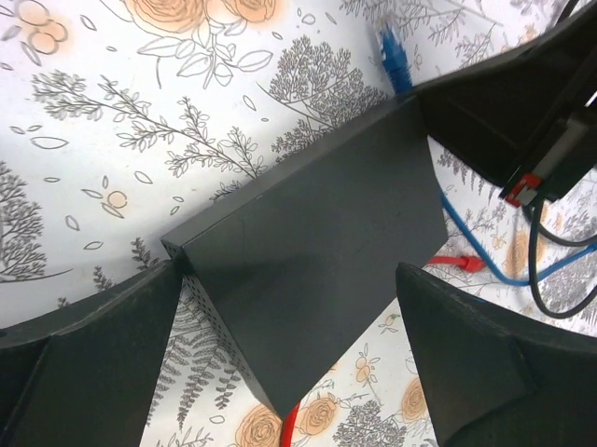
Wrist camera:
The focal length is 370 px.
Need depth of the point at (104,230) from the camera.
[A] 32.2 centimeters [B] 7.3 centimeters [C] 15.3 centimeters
[C]
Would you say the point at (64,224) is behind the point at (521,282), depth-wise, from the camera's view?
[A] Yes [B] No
[B]
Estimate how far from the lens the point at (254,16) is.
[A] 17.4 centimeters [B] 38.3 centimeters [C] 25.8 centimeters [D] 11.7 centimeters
[A]
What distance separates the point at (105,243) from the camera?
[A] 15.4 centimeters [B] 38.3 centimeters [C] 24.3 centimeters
[A]
